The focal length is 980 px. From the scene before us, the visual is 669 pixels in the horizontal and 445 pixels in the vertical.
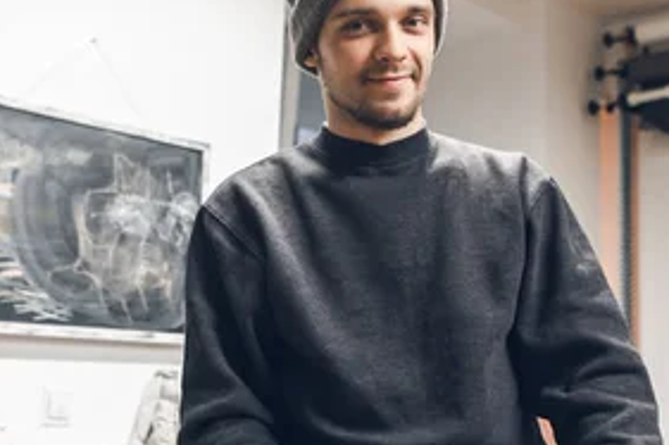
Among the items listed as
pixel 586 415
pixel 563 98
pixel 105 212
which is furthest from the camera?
pixel 563 98

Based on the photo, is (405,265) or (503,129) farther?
(503,129)

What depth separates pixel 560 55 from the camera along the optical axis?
334 centimetres

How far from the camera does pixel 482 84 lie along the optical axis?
3399 mm

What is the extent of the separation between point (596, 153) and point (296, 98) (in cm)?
116

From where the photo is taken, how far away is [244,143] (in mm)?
2357

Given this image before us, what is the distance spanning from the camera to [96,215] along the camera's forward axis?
2.02 meters

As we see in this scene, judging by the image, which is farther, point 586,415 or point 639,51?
point 639,51

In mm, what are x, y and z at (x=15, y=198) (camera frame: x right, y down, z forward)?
(-623, -47, 1880)

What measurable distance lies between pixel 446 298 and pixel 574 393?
153 mm

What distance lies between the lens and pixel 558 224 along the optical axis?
3.44 ft

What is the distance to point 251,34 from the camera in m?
2.39

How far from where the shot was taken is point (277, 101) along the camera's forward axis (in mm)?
2457

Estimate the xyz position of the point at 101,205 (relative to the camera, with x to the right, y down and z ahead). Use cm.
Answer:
(-49, -4, 202)

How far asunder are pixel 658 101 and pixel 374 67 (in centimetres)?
252

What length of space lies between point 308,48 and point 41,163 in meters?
1.01

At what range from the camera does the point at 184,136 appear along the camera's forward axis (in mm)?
2218

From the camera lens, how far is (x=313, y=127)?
122 inches

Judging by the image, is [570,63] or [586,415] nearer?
[586,415]

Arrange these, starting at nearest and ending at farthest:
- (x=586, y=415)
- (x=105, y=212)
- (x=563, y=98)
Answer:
(x=586, y=415) < (x=105, y=212) < (x=563, y=98)

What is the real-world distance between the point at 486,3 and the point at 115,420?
185cm

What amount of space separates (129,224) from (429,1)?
3.93 ft

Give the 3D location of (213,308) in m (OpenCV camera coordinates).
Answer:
(-0.13, 0.09, 1.03)
